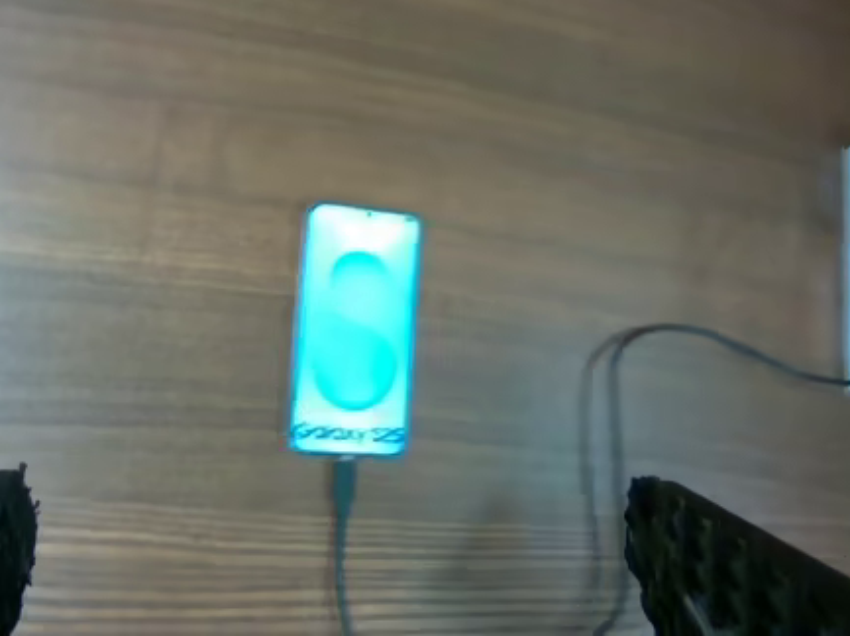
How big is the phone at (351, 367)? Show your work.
Actual size ≈ 14.6 cm
Opposite edges: (347, 455), (361, 208)
Apparent size = sqrt((361 - 347)^2 + (455 - 208)^2) = 247 px
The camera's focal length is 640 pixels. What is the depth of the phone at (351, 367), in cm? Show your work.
Distance from the camera = focal length * actual size / apparent size = 640 * 14.6 / 247 = 37.8 cm
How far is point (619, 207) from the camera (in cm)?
44.6
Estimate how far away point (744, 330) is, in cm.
46.6
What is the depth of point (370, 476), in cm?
37.7
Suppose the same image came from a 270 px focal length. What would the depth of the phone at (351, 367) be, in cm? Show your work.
Distance from the camera = focal length * actual size / apparent size = 270 * 14.6 / 247 = 16.0 cm
